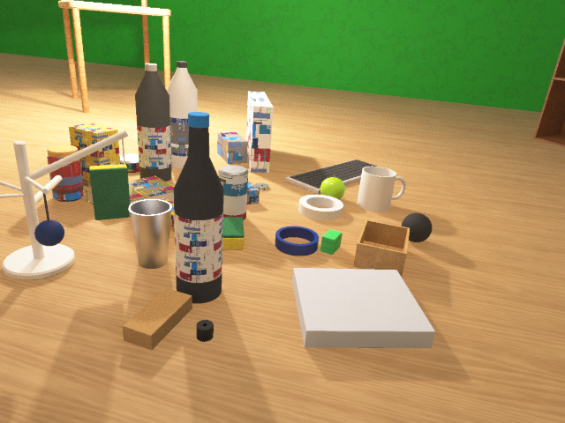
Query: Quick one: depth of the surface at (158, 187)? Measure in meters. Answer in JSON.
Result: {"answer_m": 1.07}
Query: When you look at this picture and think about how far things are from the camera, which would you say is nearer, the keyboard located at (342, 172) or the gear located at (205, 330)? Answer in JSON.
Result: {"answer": "gear"}
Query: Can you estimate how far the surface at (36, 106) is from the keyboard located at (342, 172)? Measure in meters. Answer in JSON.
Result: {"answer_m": 1.53}
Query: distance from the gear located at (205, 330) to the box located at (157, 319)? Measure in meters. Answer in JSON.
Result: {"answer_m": 0.07}
